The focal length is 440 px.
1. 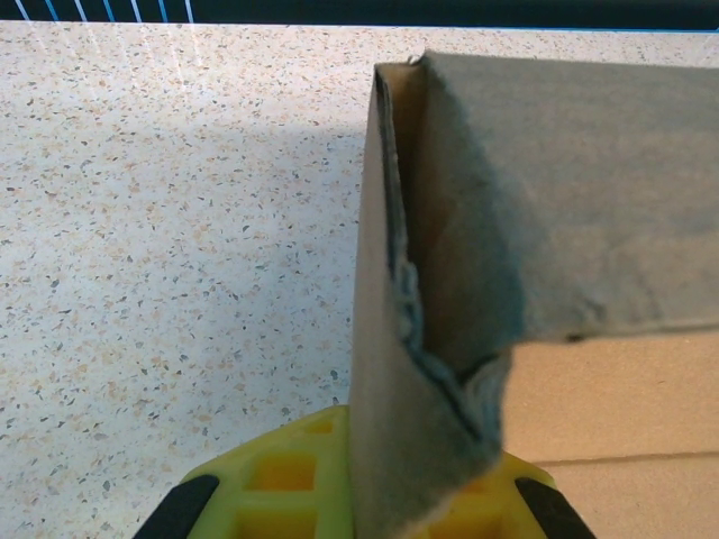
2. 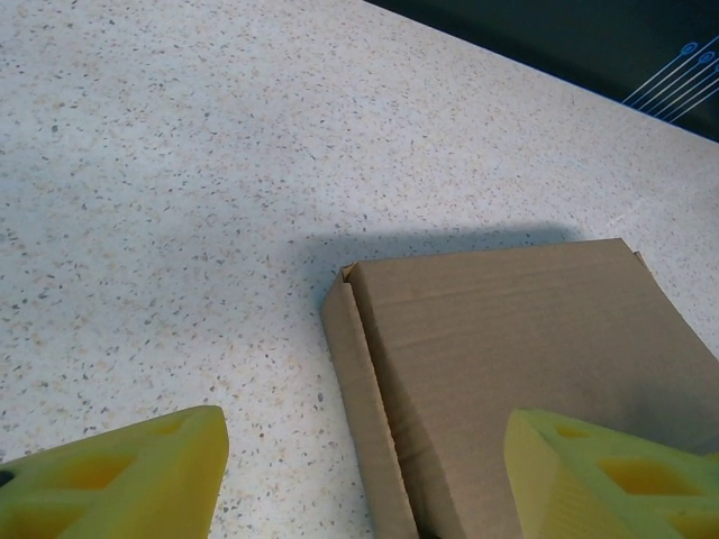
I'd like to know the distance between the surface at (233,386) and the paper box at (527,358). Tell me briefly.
17.4 cm or so.

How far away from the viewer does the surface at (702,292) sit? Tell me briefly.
Roughly 49.7 cm from the viewpoint.

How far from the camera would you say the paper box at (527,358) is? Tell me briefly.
The camera is 26.1 cm from the paper box at (527,358).

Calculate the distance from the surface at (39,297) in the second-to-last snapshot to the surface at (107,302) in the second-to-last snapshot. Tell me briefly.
I'd say 3.0 cm.

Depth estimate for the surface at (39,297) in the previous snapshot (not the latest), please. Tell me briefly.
Somewhere near 20.0 cm.

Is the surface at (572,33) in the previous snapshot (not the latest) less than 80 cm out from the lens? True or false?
True

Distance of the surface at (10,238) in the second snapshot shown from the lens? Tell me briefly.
Its depth is about 23.4 cm.

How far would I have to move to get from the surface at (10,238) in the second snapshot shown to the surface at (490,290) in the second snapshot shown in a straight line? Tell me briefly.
My estimate is 27.8 cm.

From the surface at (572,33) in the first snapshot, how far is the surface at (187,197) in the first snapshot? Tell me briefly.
~35.1 cm

